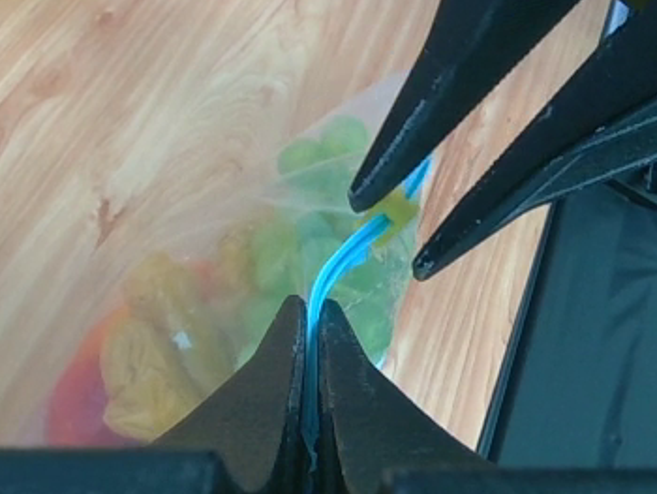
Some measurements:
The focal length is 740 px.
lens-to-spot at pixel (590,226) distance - 41.9 cm
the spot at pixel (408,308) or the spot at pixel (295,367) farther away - the spot at pixel (408,308)
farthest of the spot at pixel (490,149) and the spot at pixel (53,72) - the spot at pixel (490,149)
